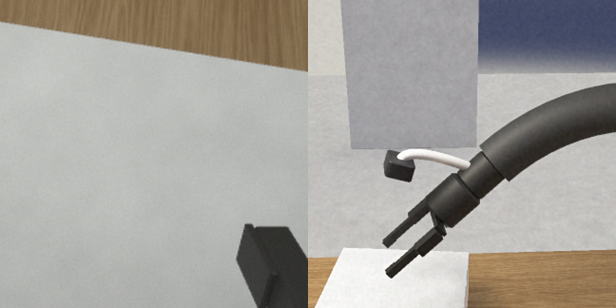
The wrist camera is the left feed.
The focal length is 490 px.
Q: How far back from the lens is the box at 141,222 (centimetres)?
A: It's about 20.2 centimetres away.
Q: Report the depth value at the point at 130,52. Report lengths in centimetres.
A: 22.6 centimetres, roughly.
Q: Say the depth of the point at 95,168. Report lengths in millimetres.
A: Roughly 207 millimetres from the viewpoint.
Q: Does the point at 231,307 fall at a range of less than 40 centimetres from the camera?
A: yes
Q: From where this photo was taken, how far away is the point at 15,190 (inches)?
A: Somewhere near 7.9 inches.
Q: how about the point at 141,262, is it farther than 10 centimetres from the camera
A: yes
